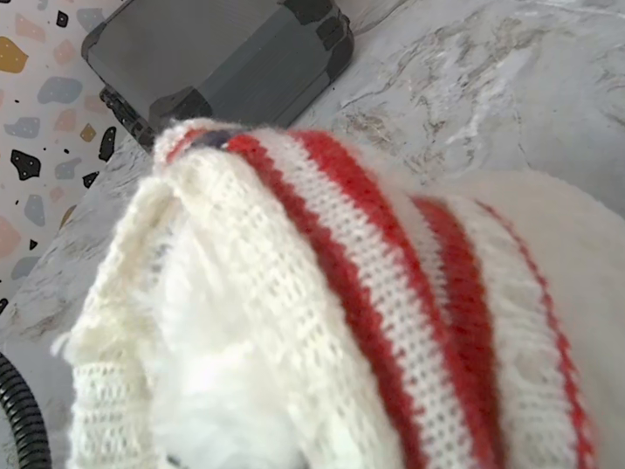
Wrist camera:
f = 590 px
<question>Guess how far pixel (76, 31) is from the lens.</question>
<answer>74.8 centimetres from the camera.</answer>
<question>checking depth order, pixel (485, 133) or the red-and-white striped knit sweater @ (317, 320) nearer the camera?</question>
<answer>Closer: the red-and-white striped knit sweater @ (317, 320)</answer>
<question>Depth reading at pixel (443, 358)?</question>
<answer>Looks like 8.4 centimetres.</answer>
